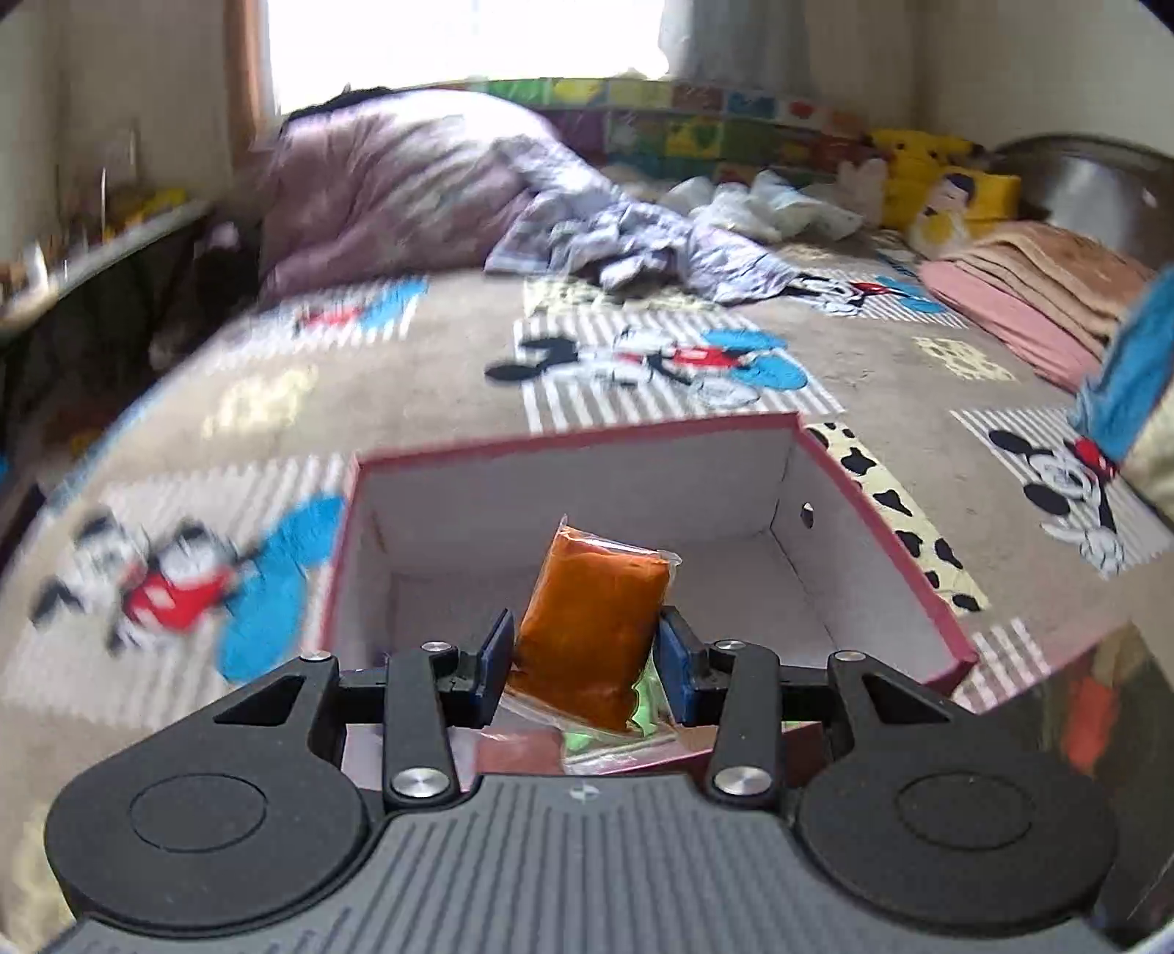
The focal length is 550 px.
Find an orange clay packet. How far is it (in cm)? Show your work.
Pixel: (593, 628)
Edges: (567, 716), (617, 543)
Size in the image = sqrt((617 - 567)**2 + (716 - 543)**2) = 180 px
Real size ~ 4.8 cm
Depth = focal length * real size / size in the image = 550 * 4.8 / 180 = 14.7 cm
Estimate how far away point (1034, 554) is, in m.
0.376
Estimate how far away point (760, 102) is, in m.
1.295
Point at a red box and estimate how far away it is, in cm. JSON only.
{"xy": [881, 529], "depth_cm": 26.0}
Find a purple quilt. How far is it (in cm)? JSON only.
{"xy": [412, 184], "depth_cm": 92.8}
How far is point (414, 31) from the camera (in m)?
1.125
